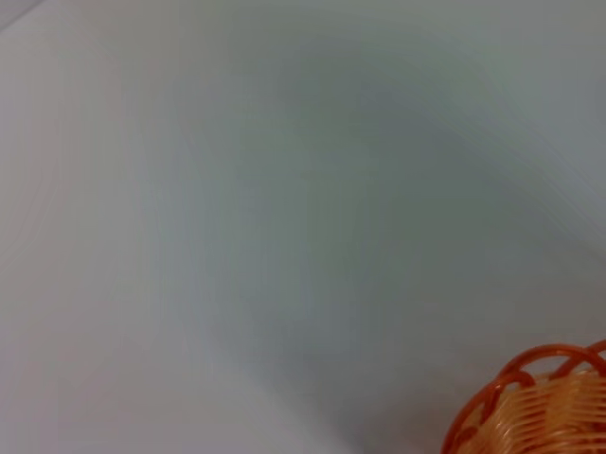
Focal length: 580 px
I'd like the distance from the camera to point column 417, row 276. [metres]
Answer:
0.237
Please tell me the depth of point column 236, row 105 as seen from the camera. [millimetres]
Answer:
267
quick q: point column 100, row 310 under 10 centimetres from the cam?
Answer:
No
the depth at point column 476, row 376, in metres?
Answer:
0.221
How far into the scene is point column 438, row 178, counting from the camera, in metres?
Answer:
0.255
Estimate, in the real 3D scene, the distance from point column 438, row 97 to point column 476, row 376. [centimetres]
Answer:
12.8
